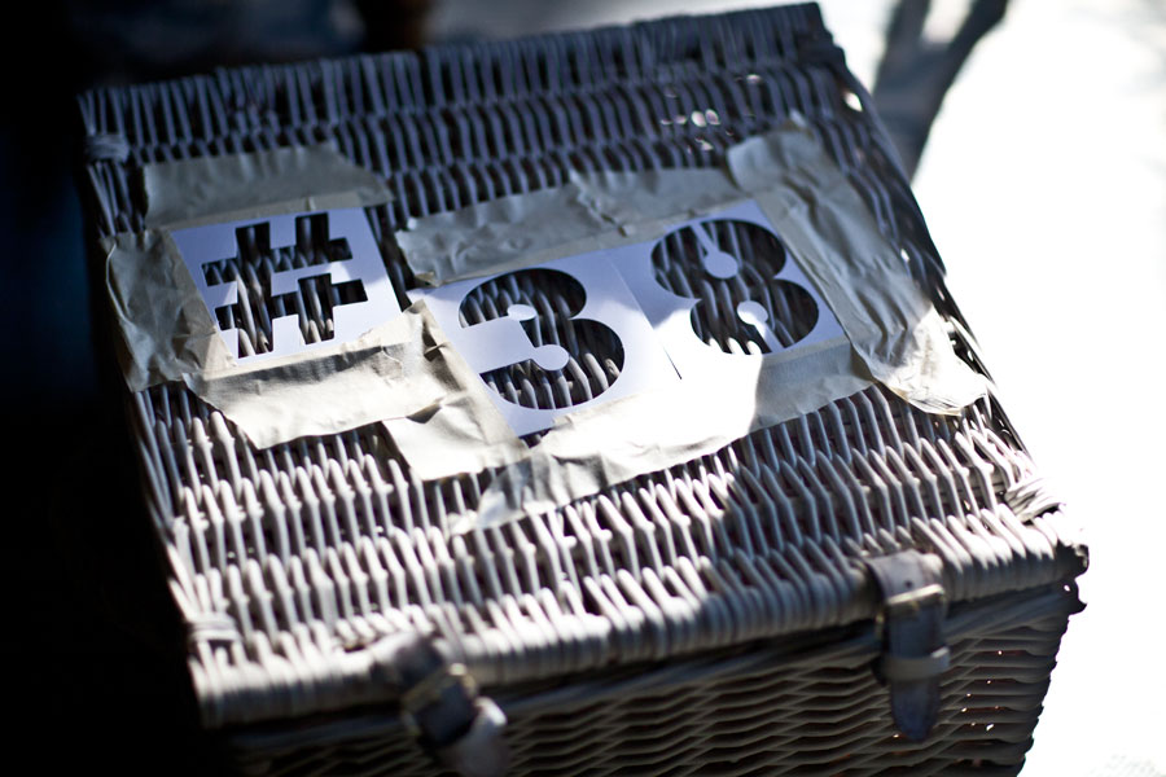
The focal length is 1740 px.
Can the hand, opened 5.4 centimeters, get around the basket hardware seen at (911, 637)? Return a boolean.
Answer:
true
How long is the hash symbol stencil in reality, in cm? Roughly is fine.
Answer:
around 10 centimeters
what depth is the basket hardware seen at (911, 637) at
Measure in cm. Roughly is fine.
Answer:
around 77 centimeters
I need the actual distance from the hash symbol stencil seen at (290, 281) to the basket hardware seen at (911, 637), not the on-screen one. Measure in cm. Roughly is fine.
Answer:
around 35 centimeters
